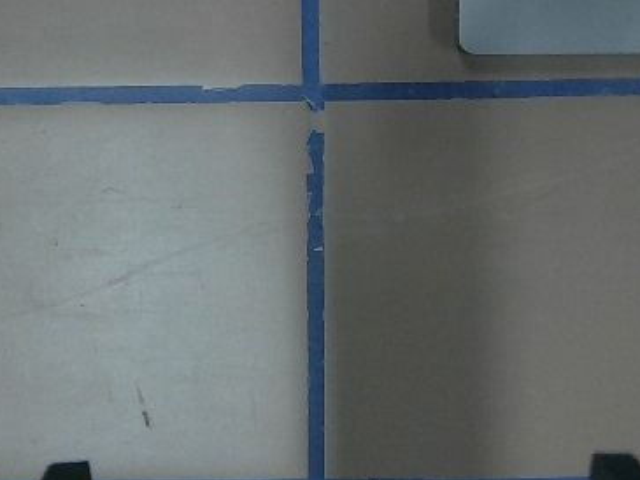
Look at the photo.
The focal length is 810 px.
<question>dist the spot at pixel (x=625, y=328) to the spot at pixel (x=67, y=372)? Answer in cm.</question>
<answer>Somewhere around 33.1 centimeters.</answer>
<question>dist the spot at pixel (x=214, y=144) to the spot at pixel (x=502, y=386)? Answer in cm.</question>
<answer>Somewhere around 22.3 centimeters.</answer>
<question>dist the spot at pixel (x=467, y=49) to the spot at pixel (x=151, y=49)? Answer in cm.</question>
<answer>Somewhere around 17.6 centimeters.</answer>
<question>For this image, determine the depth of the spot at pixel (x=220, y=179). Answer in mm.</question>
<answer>Depth: 463 millimeters.</answer>
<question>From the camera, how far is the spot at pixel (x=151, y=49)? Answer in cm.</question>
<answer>Estimated at 44.6 centimeters.</answer>
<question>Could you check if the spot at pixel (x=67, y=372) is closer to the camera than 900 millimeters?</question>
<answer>yes</answer>
